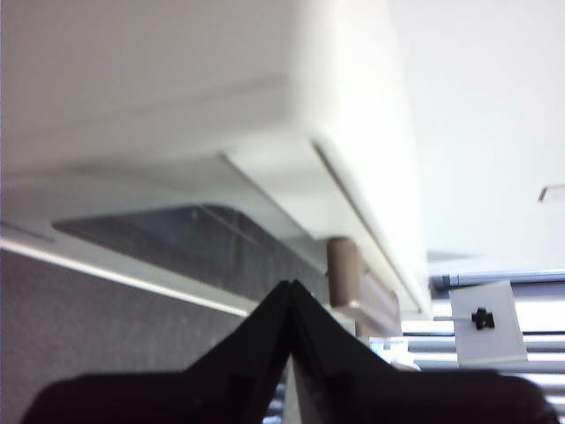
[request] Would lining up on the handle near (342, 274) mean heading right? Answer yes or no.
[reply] Yes
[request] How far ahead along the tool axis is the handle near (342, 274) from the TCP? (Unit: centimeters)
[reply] 3.1 centimeters
